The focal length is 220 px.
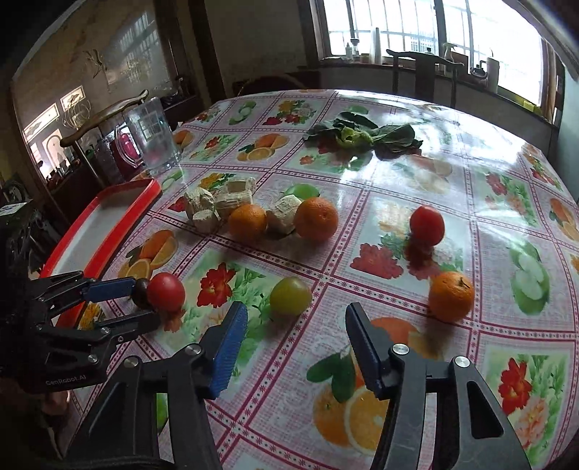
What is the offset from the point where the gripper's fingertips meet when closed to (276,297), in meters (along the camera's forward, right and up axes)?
(0.012, -0.013, 0.005)

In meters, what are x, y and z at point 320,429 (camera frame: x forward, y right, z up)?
(0.096, 0.014, -0.103)

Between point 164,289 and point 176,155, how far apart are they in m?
0.345

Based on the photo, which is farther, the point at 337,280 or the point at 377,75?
the point at 377,75

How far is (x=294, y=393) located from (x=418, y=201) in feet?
0.684

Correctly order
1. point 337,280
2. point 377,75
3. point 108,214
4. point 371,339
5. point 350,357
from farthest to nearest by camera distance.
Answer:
point 377,75
point 108,214
point 337,280
point 350,357
point 371,339

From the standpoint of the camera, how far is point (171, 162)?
0.372m

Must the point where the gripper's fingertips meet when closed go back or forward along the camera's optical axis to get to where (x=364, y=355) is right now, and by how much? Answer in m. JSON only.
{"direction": "back", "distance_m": 0.047}

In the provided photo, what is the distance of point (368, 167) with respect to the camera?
0.833 feet

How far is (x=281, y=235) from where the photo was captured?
0.656ft

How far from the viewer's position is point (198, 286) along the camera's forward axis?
0.175m

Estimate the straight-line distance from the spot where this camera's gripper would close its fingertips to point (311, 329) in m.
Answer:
0.022

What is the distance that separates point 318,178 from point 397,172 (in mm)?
98

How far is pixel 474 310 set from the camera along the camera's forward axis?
12.2cm

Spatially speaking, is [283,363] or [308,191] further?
[308,191]

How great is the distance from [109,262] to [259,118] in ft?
1.230

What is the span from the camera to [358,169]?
9.98 inches

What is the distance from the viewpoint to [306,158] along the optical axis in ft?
0.947

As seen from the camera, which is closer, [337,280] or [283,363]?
[283,363]

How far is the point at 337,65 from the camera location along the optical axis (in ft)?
3.625

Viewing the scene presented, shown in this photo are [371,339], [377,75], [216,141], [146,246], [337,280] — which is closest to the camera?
[371,339]

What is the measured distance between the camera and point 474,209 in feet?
0.603

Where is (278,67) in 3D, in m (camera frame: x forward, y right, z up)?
(1.267, -0.128, 1.368)

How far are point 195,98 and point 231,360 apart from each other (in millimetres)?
1780

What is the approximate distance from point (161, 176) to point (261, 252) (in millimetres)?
315

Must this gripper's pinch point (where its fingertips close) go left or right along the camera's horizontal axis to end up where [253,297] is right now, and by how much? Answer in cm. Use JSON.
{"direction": "left", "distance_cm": 3.2}

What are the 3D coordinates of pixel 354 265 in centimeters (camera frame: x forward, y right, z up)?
(16.8, 4.5, -1.3)
